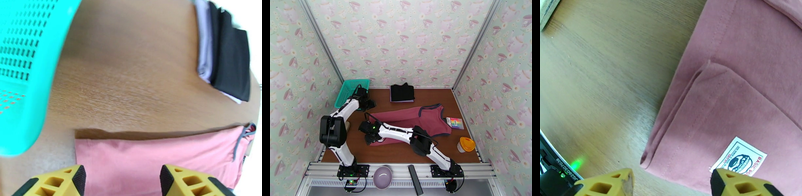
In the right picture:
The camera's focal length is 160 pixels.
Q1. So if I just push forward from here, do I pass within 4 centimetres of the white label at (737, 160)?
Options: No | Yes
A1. No

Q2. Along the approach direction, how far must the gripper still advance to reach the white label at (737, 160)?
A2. 0.022 metres.

